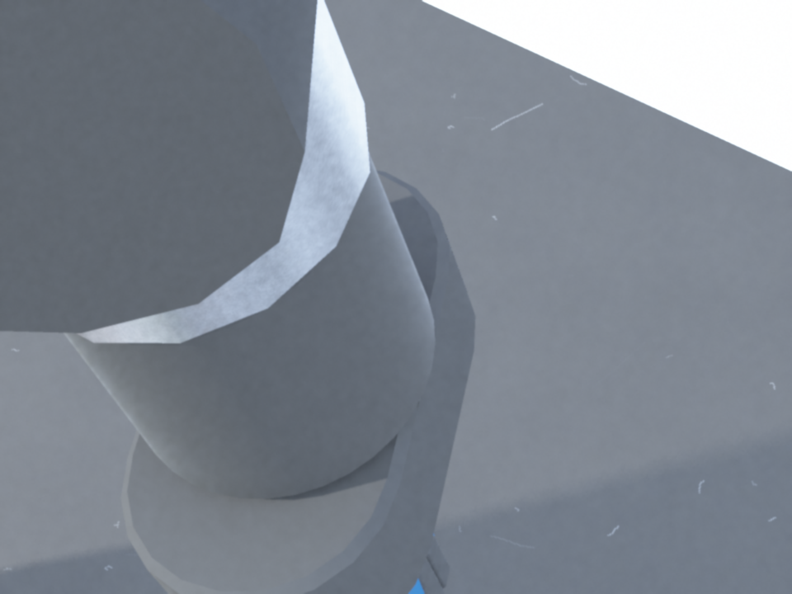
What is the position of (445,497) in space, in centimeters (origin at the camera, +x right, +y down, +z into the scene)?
(2.1, 8.4, 70.2)

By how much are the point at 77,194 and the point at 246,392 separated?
8.2 cm

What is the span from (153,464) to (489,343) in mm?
424

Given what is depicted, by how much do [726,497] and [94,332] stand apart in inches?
18.97

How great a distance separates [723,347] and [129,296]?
1.793 feet

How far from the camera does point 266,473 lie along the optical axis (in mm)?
307

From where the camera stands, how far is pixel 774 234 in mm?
777

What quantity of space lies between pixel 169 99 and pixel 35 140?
19 mm

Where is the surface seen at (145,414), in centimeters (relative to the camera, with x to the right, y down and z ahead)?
(-4.4, 2.1, 29.7)

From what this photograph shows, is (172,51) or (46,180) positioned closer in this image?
(172,51)

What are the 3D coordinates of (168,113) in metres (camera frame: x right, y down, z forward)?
(-0.026, -0.021, 0.195)

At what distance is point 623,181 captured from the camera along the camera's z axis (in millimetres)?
793

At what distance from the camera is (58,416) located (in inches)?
28.48

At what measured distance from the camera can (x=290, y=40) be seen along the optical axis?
19.8 centimetres

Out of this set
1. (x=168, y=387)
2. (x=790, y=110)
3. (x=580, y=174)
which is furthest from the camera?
(x=790, y=110)

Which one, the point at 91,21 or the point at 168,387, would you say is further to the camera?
the point at 168,387

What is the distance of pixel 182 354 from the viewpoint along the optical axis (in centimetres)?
27.2

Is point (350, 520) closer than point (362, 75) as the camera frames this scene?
Yes

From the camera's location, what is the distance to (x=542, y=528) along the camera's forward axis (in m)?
0.695

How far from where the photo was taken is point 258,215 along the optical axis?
211 mm

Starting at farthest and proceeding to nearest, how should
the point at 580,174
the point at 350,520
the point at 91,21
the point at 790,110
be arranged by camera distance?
the point at 790,110
the point at 580,174
the point at 350,520
the point at 91,21

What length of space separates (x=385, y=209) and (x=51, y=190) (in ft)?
0.315

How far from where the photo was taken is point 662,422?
722 mm
